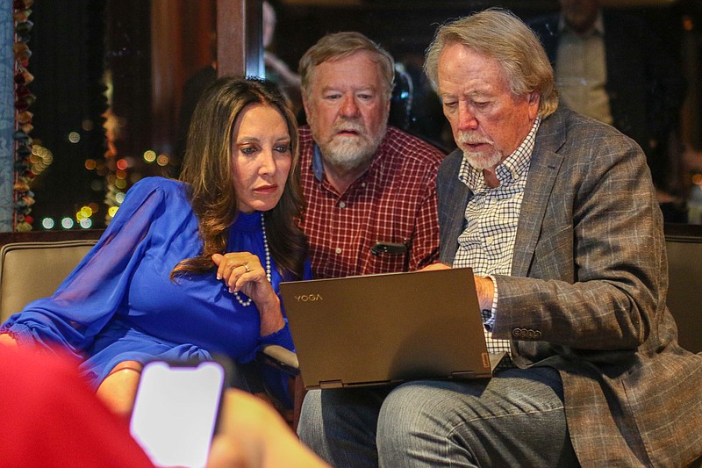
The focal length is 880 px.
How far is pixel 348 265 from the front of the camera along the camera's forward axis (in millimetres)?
2928

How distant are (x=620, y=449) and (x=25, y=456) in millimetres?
1696

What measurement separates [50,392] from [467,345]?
1.50 m

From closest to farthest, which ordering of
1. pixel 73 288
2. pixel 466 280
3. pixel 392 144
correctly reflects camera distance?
pixel 466 280 → pixel 73 288 → pixel 392 144

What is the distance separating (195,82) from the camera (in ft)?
11.3

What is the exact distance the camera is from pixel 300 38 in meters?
3.52

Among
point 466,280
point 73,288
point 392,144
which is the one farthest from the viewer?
point 392,144

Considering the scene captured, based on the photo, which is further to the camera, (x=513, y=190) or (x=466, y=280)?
(x=513, y=190)

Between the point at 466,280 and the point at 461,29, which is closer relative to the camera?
the point at 466,280

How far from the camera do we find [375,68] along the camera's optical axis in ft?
10.3

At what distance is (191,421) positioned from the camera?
0.69m

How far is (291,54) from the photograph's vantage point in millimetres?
3521

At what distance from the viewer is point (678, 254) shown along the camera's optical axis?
8.62 ft

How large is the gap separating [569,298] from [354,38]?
57.4 inches

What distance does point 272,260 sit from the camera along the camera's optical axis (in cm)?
270

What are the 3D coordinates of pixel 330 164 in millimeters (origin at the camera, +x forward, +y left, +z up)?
(3080, 72, 241)

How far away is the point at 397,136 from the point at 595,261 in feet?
3.85

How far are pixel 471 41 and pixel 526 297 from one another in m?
0.77

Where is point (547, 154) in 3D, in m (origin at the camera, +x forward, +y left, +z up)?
(2.31, -0.51, 0.21)

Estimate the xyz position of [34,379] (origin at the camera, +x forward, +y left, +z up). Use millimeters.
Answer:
(606, 217, -100)

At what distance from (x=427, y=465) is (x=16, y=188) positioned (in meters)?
2.03

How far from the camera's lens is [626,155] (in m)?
2.17

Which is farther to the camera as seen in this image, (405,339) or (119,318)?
(119,318)
